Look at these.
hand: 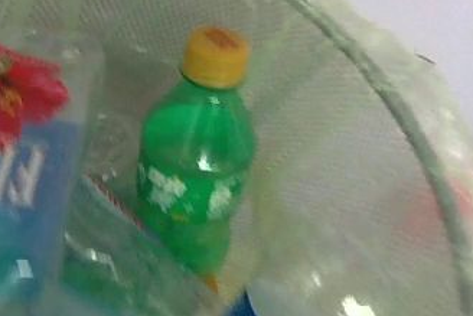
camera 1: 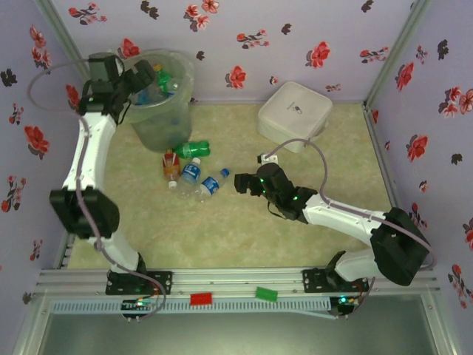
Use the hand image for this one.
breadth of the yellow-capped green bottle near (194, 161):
5.9 cm.
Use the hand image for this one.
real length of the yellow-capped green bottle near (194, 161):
12.2 cm.
